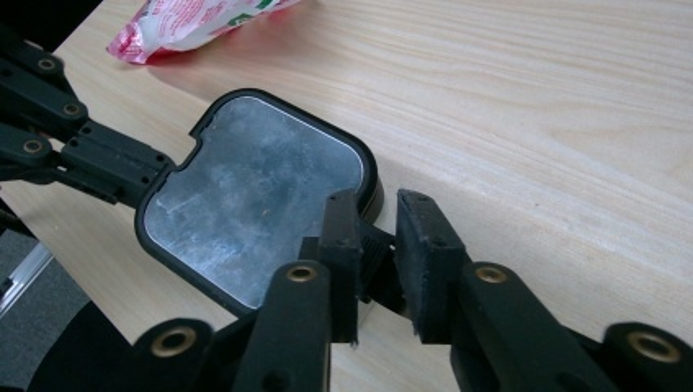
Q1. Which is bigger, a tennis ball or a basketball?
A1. A basketball is bigger than a tennis ball.

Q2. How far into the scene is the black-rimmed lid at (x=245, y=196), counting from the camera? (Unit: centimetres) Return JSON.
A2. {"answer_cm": 11.6}

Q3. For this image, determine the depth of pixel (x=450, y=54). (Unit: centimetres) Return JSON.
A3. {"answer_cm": 24.5}

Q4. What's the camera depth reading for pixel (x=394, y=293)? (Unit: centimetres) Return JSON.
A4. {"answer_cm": 9.7}

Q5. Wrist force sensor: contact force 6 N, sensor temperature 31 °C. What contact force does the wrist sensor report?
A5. The wrist sensor reports a contact force of 6 N.

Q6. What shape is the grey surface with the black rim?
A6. It is roughly a square with rounded corners.

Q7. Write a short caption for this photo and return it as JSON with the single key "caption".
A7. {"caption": "Black robot grippers handling a grey item with a black rim over a pale wooden table"}

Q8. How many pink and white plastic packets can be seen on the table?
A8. Just one.

